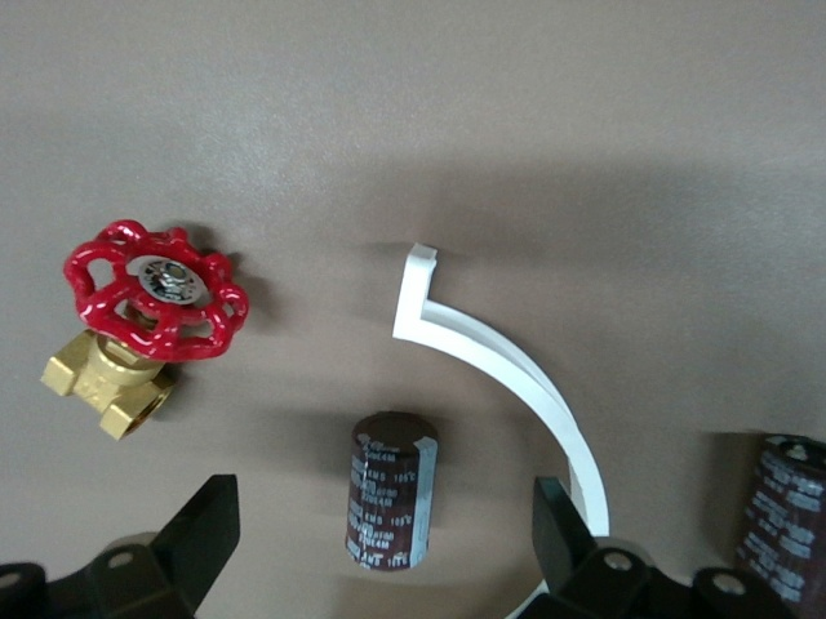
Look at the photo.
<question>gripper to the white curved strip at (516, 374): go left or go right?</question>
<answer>Right</answer>
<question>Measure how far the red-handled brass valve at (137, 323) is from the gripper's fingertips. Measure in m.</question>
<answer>0.09 m</answer>
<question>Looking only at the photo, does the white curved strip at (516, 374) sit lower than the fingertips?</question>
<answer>No</answer>
